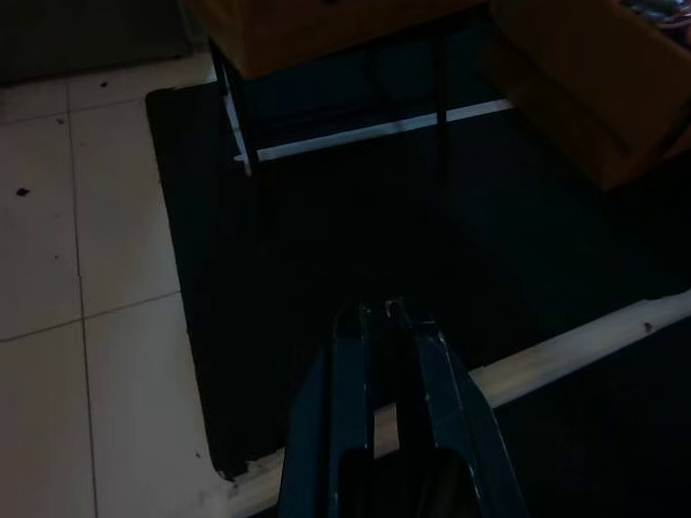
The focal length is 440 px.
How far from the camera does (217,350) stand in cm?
73.1

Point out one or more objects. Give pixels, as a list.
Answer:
- black mat (325, 303)

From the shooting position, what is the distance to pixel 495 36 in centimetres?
98.7

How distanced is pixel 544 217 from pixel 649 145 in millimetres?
221

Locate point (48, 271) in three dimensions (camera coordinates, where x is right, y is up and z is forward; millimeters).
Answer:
(-556, -24, 805)

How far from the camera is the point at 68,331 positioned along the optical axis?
75.3cm

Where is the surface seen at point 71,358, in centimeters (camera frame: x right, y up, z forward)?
(-46.4, -16.7, 73.0)

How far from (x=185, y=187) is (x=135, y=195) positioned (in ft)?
0.328

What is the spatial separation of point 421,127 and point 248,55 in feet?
1.994

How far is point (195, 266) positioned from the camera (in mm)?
811

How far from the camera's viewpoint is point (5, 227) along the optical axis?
0.842 m

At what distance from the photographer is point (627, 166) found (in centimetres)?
87.4

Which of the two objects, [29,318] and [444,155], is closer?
[29,318]

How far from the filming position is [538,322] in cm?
78.9

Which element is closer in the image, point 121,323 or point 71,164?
point 121,323

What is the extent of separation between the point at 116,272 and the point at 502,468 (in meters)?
0.872

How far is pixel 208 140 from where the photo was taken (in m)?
0.968

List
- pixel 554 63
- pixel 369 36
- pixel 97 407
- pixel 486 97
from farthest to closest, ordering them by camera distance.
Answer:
pixel 486 97, pixel 554 63, pixel 97 407, pixel 369 36
